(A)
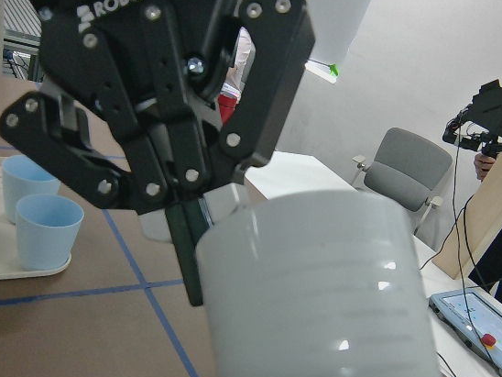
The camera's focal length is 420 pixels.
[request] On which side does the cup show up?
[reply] left
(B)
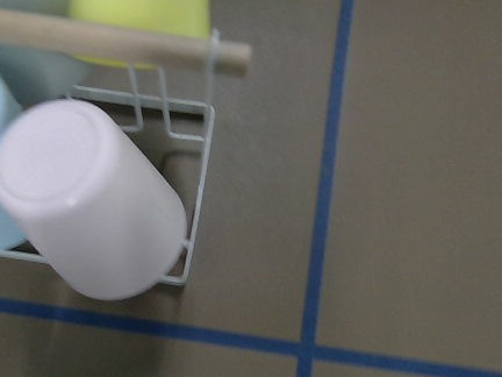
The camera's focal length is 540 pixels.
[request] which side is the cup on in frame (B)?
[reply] left
